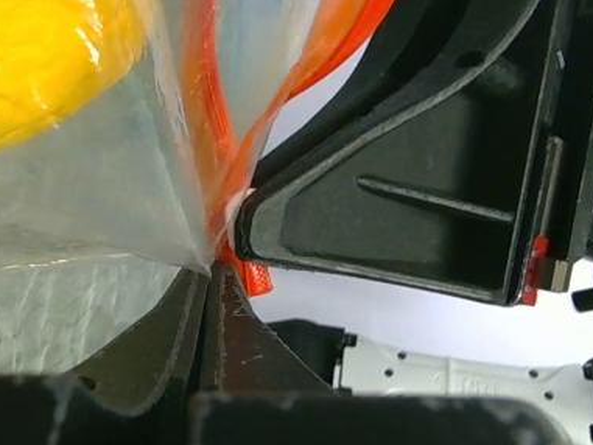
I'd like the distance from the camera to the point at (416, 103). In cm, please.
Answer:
I'd say 15.5 centimetres.
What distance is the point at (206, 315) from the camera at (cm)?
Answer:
I'd estimate 10.9 centimetres.
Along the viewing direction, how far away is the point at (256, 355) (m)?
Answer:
It's about 0.088 metres away.
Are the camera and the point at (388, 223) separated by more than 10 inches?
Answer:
nope
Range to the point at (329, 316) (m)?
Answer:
It's 0.832 metres away.
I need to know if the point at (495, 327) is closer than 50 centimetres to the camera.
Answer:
nope
